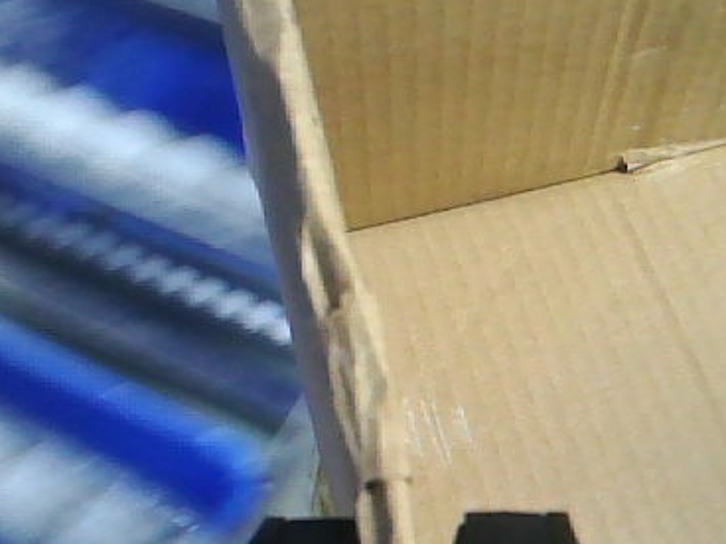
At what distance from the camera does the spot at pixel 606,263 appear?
33.2cm
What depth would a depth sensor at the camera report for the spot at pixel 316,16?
25.8cm
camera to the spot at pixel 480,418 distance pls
30.0cm
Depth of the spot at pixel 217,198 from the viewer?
47.1cm
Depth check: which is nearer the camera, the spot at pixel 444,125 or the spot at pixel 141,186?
the spot at pixel 444,125
